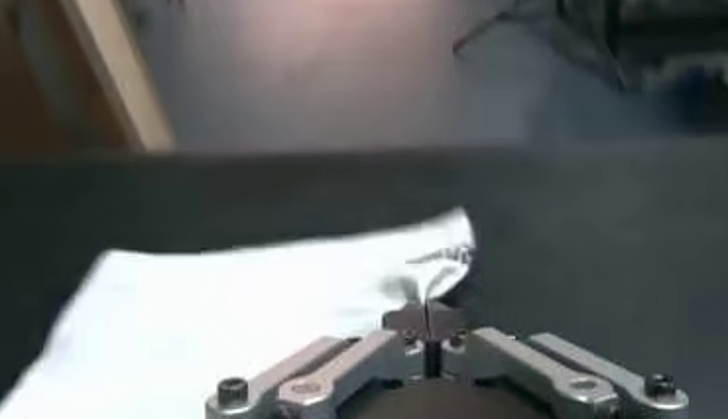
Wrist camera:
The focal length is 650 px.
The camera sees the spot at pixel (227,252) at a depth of 1.0 ft.
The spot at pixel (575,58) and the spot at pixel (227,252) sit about 6.3 ft from each other.
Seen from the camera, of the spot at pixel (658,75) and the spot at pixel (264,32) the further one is the spot at pixel (264,32).
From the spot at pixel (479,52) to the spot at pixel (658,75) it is 2.0 ft.
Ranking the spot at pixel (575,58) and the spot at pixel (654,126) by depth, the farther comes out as the spot at pixel (575,58).
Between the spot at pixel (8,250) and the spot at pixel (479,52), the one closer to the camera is the spot at pixel (8,250).
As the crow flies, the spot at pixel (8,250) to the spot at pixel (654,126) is 5.3 ft.
